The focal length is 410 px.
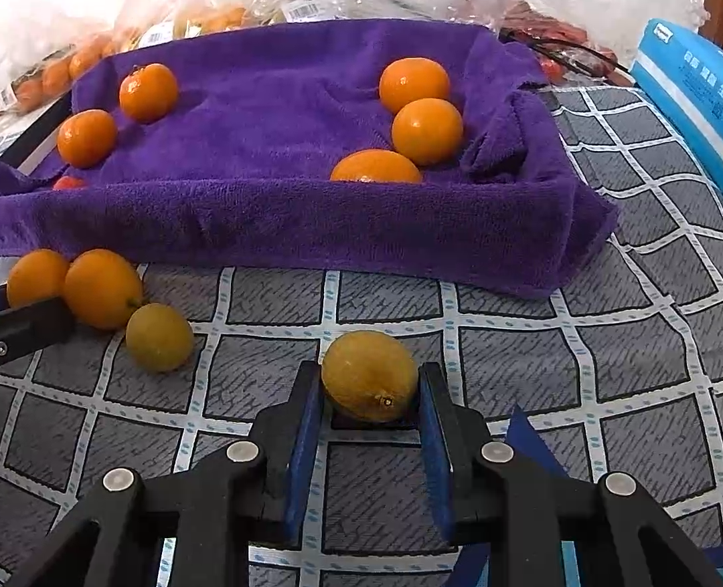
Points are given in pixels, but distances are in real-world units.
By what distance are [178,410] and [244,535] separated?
0.07 m

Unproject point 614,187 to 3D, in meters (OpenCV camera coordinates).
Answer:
(0.131, -0.054, 0.180)

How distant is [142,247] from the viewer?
154mm

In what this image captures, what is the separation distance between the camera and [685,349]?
0.11m

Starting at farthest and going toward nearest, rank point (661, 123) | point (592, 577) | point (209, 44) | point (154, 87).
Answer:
point (209, 44) → point (154, 87) → point (661, 123) → point (592, 577)

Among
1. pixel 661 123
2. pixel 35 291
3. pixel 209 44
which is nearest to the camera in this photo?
pixel 35 291

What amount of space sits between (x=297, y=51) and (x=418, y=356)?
9.65 inches

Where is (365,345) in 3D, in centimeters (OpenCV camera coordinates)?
(0.1, 1.4, 11.2)

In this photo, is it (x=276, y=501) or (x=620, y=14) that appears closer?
(x=276, y=501)

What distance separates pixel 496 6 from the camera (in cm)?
24.5

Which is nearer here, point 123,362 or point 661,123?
point 123,362

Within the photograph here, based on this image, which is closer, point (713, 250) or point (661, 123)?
point (713, 250)

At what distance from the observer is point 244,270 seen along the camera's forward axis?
0.16 m

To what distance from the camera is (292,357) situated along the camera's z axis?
0.14 m

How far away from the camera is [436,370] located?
113 mm

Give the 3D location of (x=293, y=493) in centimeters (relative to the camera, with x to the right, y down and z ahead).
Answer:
(-1.3, 3.9, 7.3)

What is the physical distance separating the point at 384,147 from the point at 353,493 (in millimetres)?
153

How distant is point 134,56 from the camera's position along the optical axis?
271 mm

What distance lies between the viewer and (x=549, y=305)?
0.14 metres

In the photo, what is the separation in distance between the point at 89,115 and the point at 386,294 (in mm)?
218

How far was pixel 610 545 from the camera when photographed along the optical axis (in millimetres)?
51

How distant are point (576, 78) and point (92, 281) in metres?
0.33

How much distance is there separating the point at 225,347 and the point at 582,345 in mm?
122
